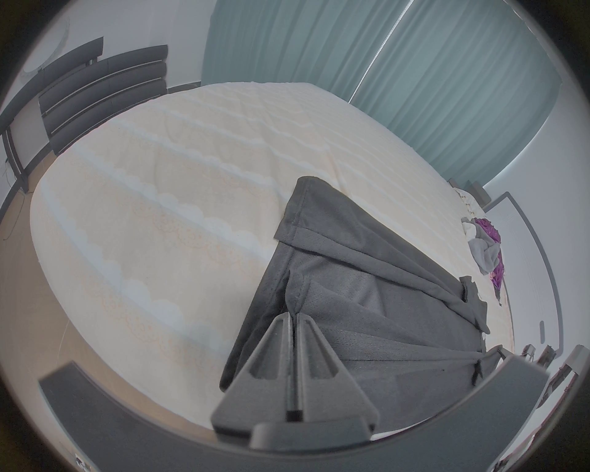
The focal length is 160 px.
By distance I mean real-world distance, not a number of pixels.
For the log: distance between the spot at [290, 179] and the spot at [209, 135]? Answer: 5.6 inches
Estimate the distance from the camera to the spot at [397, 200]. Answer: 11.5 inches
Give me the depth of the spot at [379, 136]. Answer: 22.3 inches
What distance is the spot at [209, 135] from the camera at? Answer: 7.5 inches
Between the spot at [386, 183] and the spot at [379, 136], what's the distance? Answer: 17.1 inches
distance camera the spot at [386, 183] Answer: 12.3 inches
